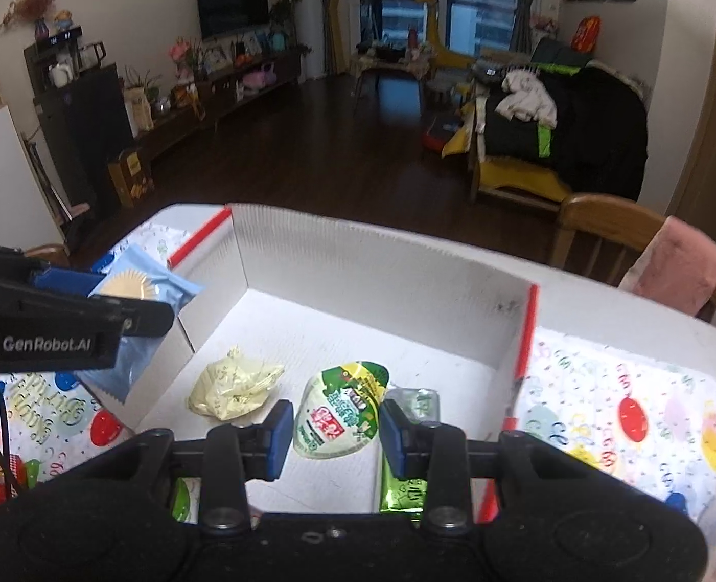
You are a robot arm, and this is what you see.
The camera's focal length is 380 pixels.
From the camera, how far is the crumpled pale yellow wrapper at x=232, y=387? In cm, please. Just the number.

26.5

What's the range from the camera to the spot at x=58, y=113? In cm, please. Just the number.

145.9

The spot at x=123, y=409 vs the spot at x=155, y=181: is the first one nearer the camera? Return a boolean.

True

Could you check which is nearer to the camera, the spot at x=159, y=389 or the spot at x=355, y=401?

spot at x=355, y=401

